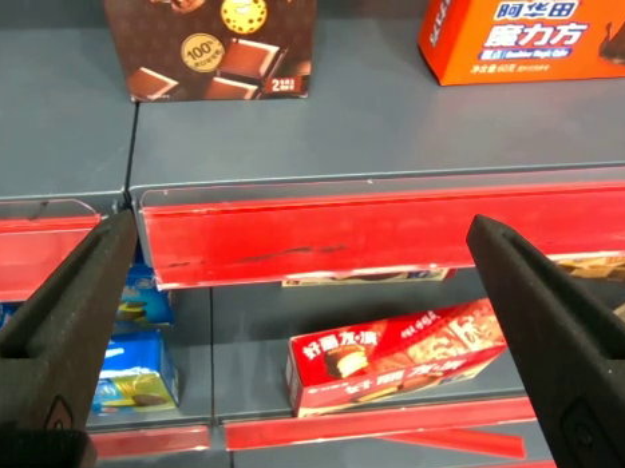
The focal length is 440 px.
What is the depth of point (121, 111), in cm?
22.0
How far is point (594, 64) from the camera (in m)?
0.228
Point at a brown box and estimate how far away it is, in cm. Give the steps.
Pixel: (205, 48)
Edge pixels: (118, 50), (311, 50)
Span in pixels = 311 - 118 = 193 px
Real span ≈ 8.9 cm
Distance from the camera = focal length · real span / span in pixels = 440 · 8.9 / 193 = 20.3 cm
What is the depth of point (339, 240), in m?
0.199
